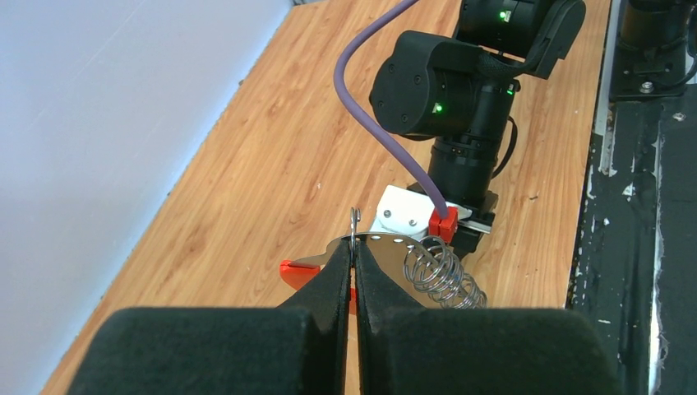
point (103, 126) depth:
62.8 centimetres
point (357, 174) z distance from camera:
54.4 centimetres
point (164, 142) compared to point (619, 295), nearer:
Point (619, 295)
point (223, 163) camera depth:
69.9 centimetres
